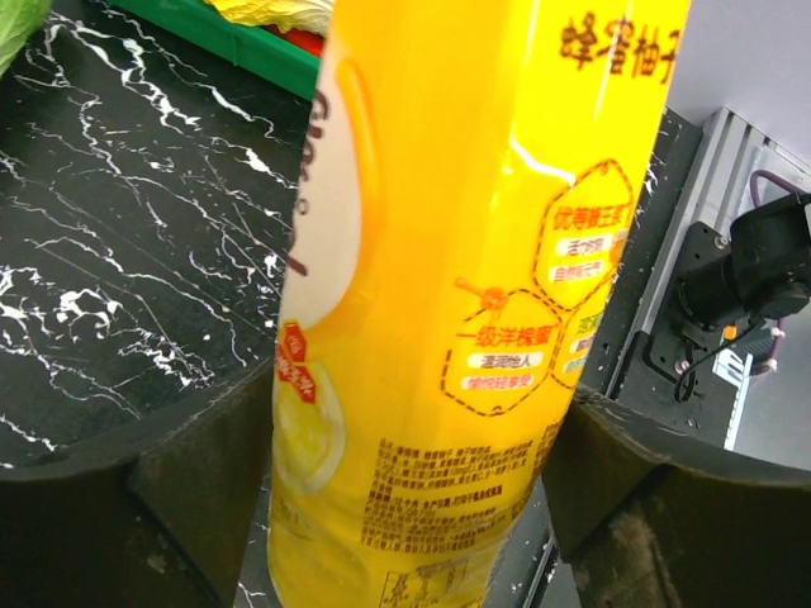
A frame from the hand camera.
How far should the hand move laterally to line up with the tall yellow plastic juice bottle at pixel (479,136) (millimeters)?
Maybe 11 mm right.
